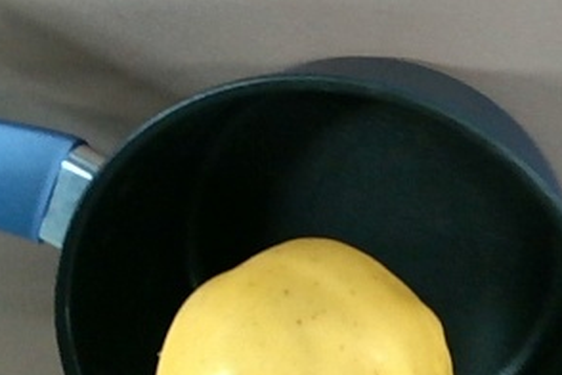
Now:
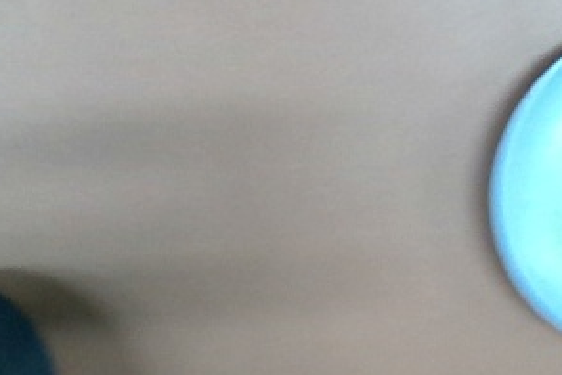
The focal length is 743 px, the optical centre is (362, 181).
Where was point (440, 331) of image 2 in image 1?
out of view
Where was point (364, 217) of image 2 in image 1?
out of view
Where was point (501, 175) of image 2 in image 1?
out of view
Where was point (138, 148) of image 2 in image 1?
out of view
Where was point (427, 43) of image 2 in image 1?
out of view
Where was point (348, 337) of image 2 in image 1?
out of view
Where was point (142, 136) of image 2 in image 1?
out of view
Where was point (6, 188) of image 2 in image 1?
out of view
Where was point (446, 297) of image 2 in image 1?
out of view
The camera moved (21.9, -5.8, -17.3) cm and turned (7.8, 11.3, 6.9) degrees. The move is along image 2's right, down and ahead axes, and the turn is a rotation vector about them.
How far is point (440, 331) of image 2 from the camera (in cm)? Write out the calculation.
Match in image 1: out of view, so can't triangulate
Depth by eye ≈ 46.0 cm
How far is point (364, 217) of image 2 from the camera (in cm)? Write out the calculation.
Match in image 1: out of view, so can't triangulate
Depth by eye ≈ 44.7 cm
